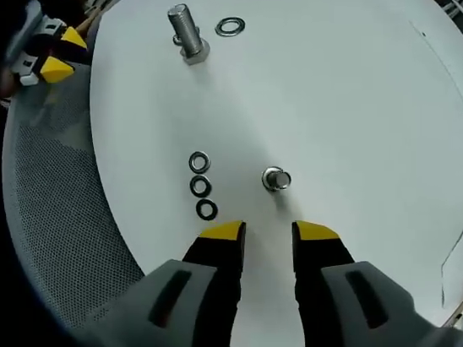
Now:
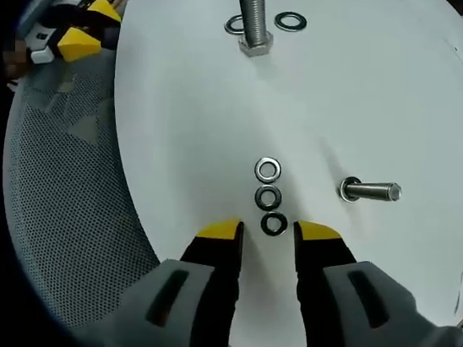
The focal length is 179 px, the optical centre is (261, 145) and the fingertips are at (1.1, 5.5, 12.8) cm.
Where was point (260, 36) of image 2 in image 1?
[195, 46]
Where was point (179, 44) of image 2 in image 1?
[138, 58]
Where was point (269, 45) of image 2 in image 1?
[206, 52]
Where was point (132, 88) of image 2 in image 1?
[103, 101]
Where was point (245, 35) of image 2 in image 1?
[183, 47]
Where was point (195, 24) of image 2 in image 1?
[151, 38]
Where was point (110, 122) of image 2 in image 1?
[87, 134]
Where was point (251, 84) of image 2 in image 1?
[192, 91]
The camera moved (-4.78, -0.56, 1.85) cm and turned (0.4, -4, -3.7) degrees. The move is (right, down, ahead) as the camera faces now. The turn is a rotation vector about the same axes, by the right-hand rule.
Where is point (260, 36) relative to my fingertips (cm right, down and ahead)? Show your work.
Match in image 1: (195, 46)
Lens distortion: too large to triangulate
Estimated depth ≈ 13.7 cm
Right of the camera ≈ 0.0 cm
Down from the camera ≈ -9.6 cm
From the fingertips = (right, down, depth) − fingertips = (0.0, -9.6, 13.7) − (1.1, 5.5, 12.8) = (-1.1, -15.1, 0.9) cm
If I closed now, would that point be between the fingertips? no
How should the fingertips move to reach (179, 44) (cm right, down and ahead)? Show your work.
Match in image 1: (138, 58)
Lens distortion: too large to triangulate
Estimated depth ≈ 16.8 cm
Right of the camera ≈ -9.5 cm
Down from the camera ≈ -11.8 cm
From the fingertips = (right, down, depth) − fingertips = (-9.5, -11.8, 16.8) − (1.1, 5.5, 12.8) = (-10.6, -17.3, 4.0) cm
If I closed now, would that point be between the fingertips? no
